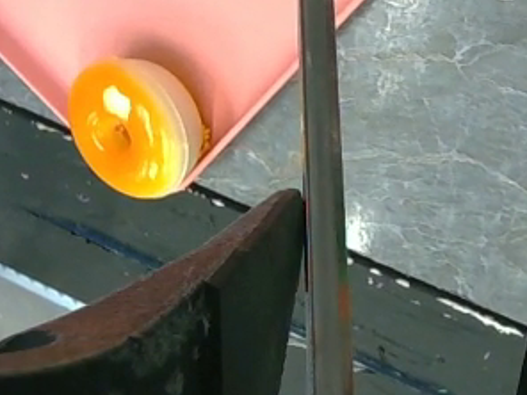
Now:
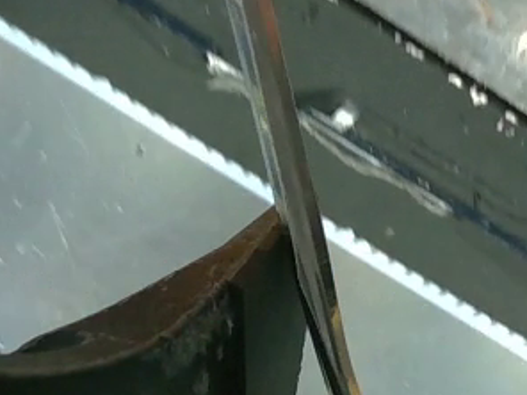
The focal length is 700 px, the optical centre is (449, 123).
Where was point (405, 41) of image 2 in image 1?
hidden
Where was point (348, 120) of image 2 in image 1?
hidden
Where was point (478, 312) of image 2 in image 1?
out of view
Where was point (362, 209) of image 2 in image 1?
[300, 380]
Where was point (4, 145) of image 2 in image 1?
hidden
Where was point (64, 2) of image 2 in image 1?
[58, 252]
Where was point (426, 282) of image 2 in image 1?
out of view
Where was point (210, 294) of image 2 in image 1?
on the gripper
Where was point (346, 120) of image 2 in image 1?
hidden
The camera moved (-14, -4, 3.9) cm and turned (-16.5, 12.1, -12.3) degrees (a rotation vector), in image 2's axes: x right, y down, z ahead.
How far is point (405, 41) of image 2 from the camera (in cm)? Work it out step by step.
Match in image 1: hidden, so can't triangulate
Depth: about 29.1 cm
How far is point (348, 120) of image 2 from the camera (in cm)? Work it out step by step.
Match in image 1: hidden, so can't triangulate
Depth: about 31.9 cm
